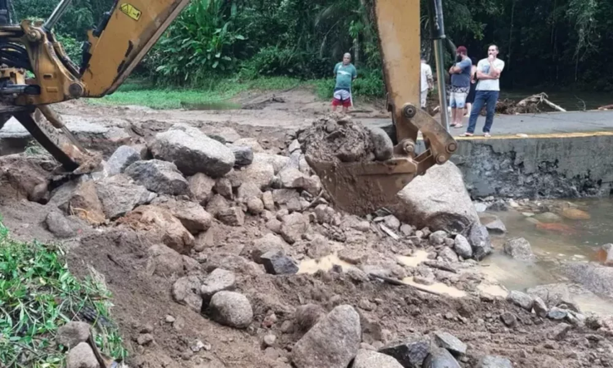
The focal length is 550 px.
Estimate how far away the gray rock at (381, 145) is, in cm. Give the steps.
Opposite edges: (375, 126), (385, 160)
Real size ~ 36.7 cm
Size in the image = sqrt((385 - 375)**2 + (160 - 126)**2) = 35 px
Depth = focal length * real size / size in the image = 550 * 36.7 / 35 = 576.7 cm
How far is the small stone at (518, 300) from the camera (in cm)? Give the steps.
Opposite edges: (508, 293), (533, 305)
Real size ~ 24.0 cm
Size in the image = sqrt((533 - 508)**2 + (305 - 293)**2) = 28 px
Depth = focal length * real size / size in the image = 550 * 24.0 / 28 = 471.4 cm
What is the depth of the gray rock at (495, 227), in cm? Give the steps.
Opposite edges: (485, 226), (505, 226)
Real size ~ 26.6 cm
Size in the image = 505 - 485 = 20 px
Depth = focal length * real size / size in the image = 550 * 26.6 / 20 = 731.5 cm
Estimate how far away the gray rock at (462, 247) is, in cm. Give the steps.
Opposite edges: (455, 235), (470, 258)
Real size ~ 30.4 cm
Size in the image = sqrt((470 - 455)**2 + (258 - 235)**2) = 27 px
Depth = focal length * real size / size in the image = 550 * 30.4 / 27 = 619.3 cm
